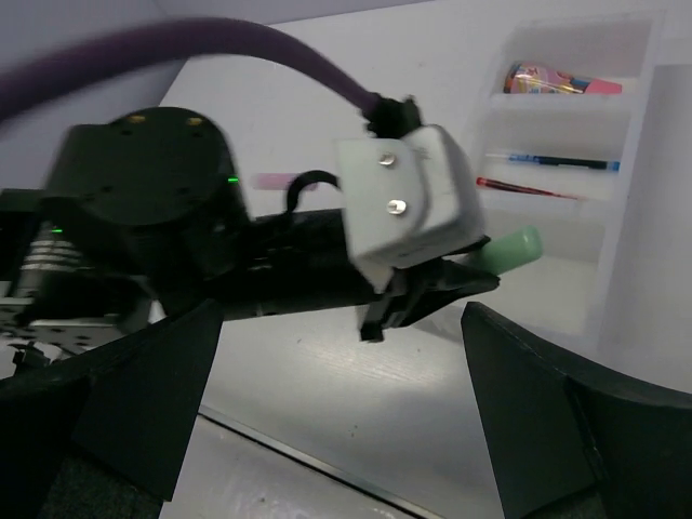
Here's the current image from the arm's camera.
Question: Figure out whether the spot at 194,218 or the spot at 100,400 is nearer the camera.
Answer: the spot at 100,400

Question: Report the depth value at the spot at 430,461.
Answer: 15.4 inches

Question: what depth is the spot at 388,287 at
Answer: 7.9 inches

